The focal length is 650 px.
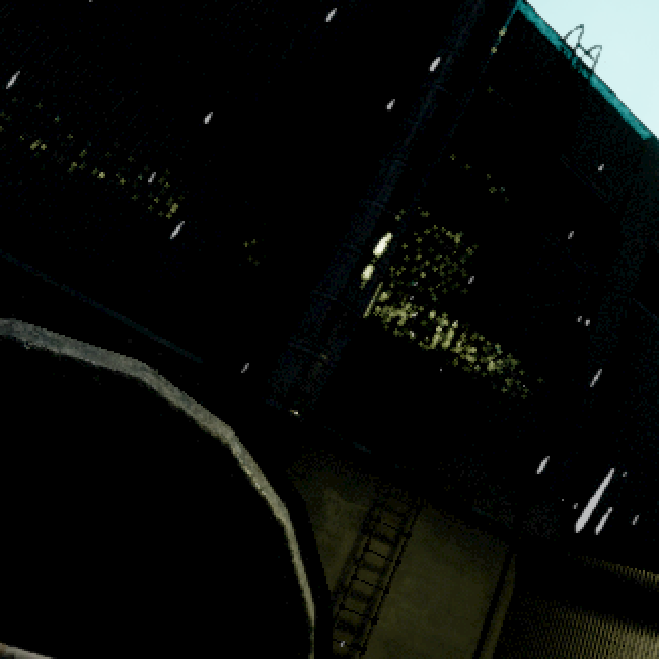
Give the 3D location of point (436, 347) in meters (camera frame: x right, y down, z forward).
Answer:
(1.98, 0.32, 11.68)

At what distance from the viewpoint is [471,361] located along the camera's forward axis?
12.0 metres

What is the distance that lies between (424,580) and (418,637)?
0.88m

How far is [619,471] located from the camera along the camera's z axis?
1333 cm

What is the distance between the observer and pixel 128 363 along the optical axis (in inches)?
72.4

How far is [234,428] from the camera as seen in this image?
199cm

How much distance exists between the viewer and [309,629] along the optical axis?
1.90 meters

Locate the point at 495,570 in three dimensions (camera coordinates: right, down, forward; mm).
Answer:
(3065, 4388, 11756)

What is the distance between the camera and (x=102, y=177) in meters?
9.63

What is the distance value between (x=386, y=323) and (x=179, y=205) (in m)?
3.82

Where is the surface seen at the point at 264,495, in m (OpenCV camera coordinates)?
(-0.17, 0.46, 1.89)

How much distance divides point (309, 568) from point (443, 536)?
9.98 metres

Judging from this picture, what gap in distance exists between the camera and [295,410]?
8820 mm

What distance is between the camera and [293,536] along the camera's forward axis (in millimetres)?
1987

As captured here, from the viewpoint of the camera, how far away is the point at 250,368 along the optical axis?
33.6ft

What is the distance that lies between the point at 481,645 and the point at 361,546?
118 inches

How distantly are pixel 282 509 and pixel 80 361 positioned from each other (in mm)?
696
